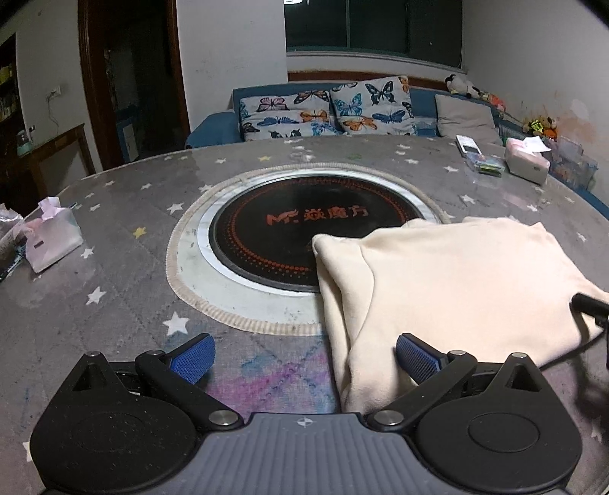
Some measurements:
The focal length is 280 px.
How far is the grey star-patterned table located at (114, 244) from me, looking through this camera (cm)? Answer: Roughly 28.0 cm.
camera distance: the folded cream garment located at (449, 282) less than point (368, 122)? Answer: yes
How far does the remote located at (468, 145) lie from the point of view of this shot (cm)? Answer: Roughly 51.9 cm.
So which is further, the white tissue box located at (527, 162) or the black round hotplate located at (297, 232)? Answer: The white tissue box.
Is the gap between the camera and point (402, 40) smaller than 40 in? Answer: no
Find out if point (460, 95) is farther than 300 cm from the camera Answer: no
